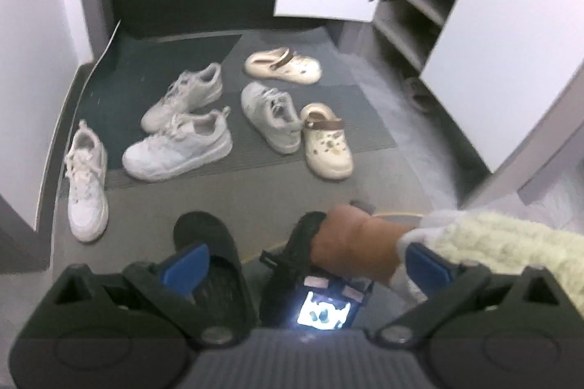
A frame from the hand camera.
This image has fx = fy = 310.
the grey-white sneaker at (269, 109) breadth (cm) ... 11.9
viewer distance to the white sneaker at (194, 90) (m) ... 0.779
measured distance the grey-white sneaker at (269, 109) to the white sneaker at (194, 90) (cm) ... 22.6
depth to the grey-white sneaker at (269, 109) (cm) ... 76.9
